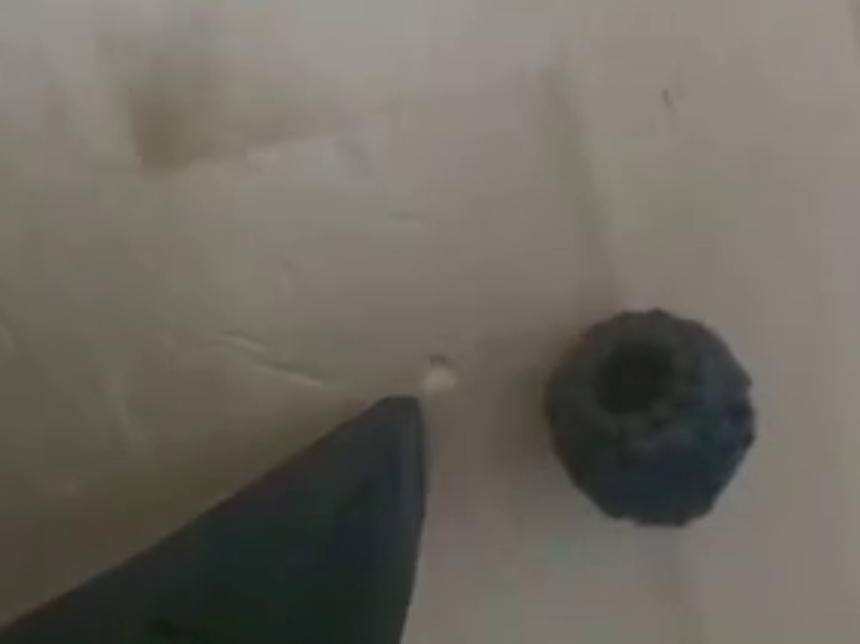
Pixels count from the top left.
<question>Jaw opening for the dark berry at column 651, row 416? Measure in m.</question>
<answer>0.024m</answer>
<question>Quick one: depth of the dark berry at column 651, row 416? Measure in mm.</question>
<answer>110mm</answer>
